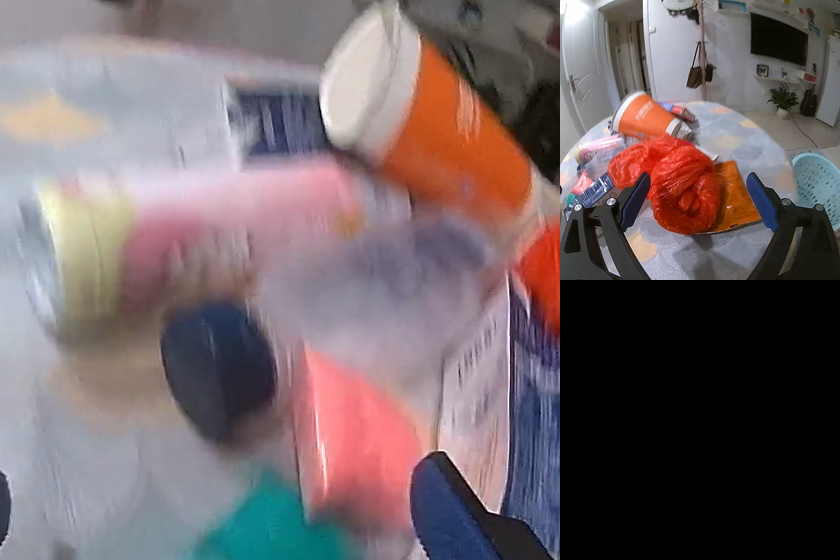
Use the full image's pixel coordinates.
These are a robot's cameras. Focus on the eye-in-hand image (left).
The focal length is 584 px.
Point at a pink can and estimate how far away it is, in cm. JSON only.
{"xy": [196, 245], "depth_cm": 20.6}
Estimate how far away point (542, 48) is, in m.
2.096
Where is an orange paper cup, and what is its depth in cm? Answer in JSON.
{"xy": [432, 131], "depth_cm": 23.3}
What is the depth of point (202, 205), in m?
0.209
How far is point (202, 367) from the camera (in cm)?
17.4
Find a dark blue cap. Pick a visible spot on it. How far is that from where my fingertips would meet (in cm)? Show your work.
Where the fingertips would meet: pixel (212, 464), depth ≈ 13.1 cm
Dark blue cap: pixel (219, 363), depth ≈ 17.1 cm
Ahead = object depth - fingertip depth = 17.1 - 13.1 = 4.0 cm
Right of the fingertips ≈ 0.2 cm
Down from the fingertips ≈ -2.0 cm
Straight-line distance = √(ahead² + right² + down²) = √(4.0² + 0.2² + (-2.0)²) = 4.5 cm
